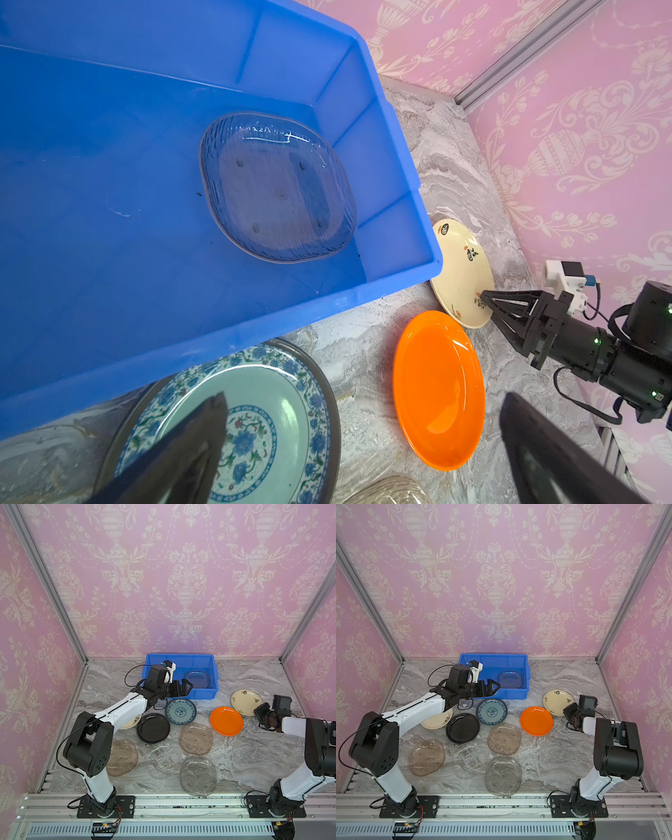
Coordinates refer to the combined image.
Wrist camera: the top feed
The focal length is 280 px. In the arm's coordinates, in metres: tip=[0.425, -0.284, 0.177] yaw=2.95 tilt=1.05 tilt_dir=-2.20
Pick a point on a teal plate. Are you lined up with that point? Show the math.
Teal plate: pixel (242, 436)
Where the gripper would land, going straight down: (237, 397)
Gap right in the picture ≈ 0.008 m
Gap up in the picture ≈ -0.024 m
Picture right, in the arm's axes = (cos(yaw), sin(yaw)) = (cos(2.95), sin(2.95)) = (-0.982, 0.190)
Picture up, in the arm's axes = (-sin(yaw), cos(yaw)) = (-0.190, -0.982)
Move = gap right · picture right + gap up · picture up = 0.008 · (-0.982, 0.190) + (-0.024) · (-0.190, -0.982) = (-0.003, 0.025) m
Target = tip + move = (0.425, -0.284) + (-0.003, 0.025) = (0.422, -0.259) m
Length of the move = √((-0.003)² + 0.025²) = 0.025 m
Lined up (within 0.02 m)? 0.025 ≥ 0.02, so no
